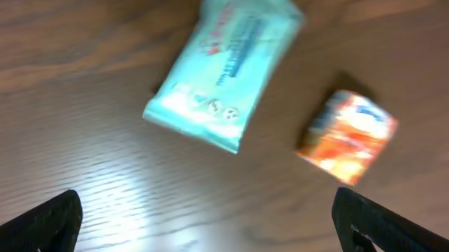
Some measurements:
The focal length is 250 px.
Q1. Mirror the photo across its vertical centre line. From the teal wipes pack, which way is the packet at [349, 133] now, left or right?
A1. Left

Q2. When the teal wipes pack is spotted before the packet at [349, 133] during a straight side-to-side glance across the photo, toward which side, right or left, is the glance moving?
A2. Right

